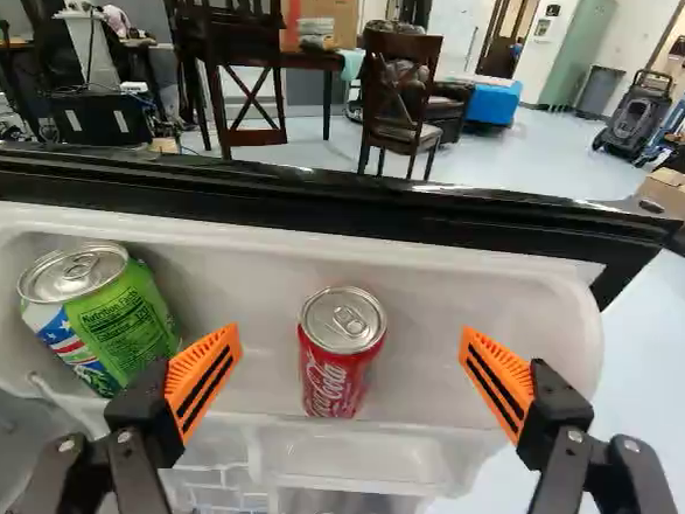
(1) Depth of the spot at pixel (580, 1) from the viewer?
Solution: 4.52 meters.
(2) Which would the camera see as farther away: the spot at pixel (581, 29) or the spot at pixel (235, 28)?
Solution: The spot at pixel (581, 29).
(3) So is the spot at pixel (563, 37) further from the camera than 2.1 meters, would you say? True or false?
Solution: True.
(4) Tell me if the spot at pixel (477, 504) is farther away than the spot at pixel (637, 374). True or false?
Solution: False.
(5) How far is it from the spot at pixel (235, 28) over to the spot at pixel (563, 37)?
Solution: 6.17 meters.
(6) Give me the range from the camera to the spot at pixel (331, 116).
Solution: 3.68 meters.
